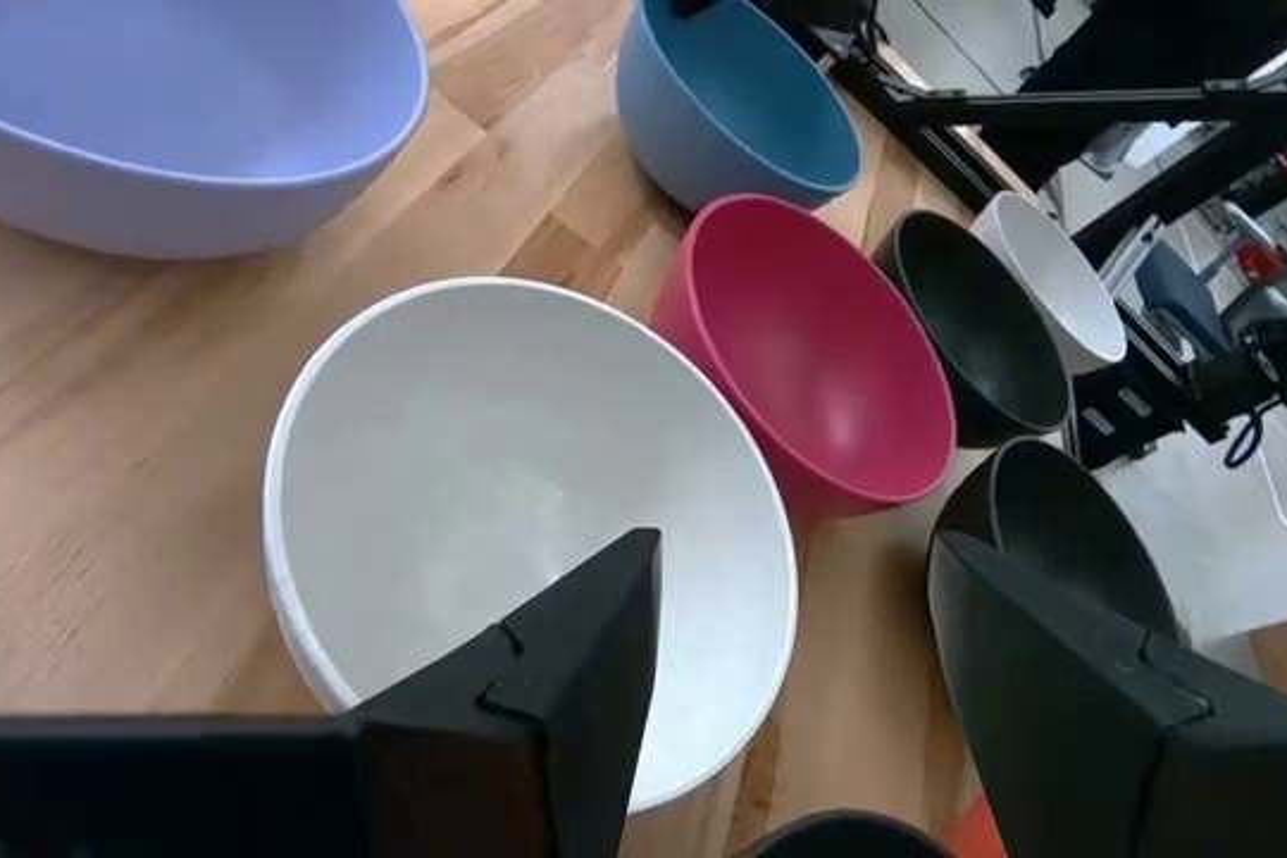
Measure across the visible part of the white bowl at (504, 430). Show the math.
Real span ≈ 14.7 cm
Edge pixels: (273, 440), (795, 616)
Span in the image = √((795 - 273)² + (616 - 440)²) = 551 px
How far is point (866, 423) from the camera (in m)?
0.39
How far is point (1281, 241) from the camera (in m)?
3.49
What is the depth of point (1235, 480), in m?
3.85
